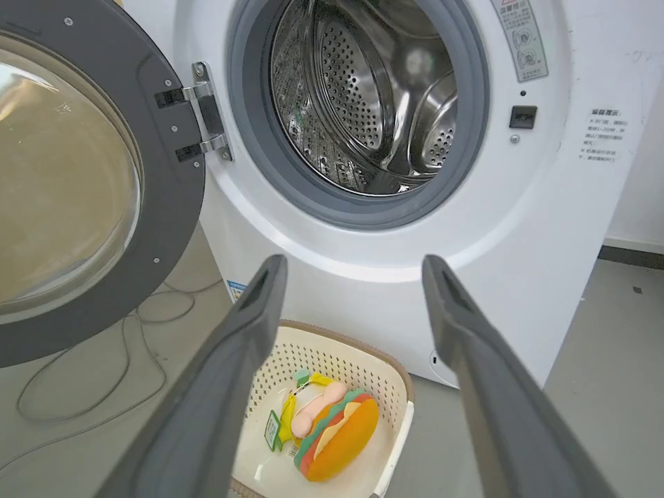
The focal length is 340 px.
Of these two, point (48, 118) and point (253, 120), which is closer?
point (48, 118)

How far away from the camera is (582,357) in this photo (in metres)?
0.627

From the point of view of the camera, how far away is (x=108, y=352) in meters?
0.808

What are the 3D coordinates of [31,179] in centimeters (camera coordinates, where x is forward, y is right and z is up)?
(38.7, -33.8, 7.8)

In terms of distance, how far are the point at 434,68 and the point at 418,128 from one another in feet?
0.413

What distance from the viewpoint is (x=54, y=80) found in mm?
361

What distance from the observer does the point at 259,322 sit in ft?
0.286

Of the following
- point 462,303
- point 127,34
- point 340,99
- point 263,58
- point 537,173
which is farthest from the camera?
point 340,99

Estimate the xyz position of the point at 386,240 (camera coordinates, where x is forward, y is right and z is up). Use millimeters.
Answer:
(487, 77, 13)

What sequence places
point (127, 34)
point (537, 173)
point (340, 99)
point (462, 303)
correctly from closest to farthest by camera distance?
point (462, 303), point (537, 173), point (127, 34), point (340, 99)

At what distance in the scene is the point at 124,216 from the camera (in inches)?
17.86

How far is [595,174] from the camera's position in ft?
0.989

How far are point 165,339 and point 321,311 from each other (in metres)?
0.431

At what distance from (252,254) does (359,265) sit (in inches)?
8.19

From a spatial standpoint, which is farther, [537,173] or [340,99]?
[340,99]

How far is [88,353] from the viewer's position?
0.817 m

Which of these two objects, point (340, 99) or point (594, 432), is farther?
point (340, 99)

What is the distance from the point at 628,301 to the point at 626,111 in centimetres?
65.4

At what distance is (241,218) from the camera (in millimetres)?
585

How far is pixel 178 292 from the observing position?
95.7cm

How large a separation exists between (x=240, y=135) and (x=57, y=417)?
666mm

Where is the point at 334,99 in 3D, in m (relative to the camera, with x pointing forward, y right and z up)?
(0.805, 0.005, 0.356)

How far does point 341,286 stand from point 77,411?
59.3 cm
